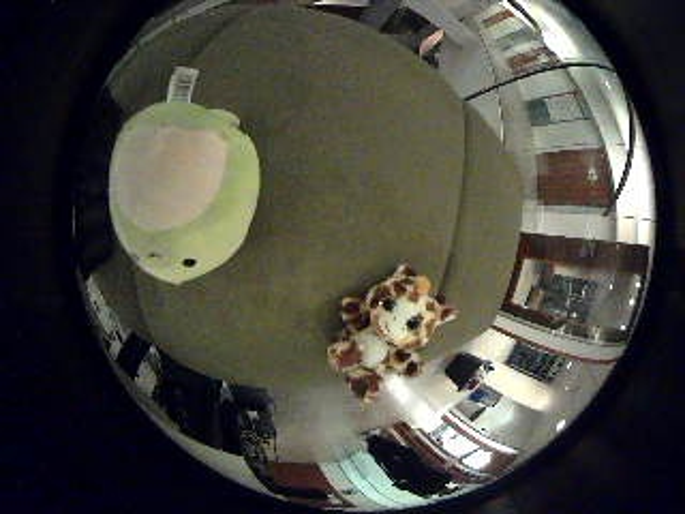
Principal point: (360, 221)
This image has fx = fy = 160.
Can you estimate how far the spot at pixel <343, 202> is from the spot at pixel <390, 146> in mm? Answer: 110 mm
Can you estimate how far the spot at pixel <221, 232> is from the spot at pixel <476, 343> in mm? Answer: 2049 mm
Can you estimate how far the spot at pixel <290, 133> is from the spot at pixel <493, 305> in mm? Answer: 797 mm
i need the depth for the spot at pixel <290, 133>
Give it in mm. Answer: 164 mm
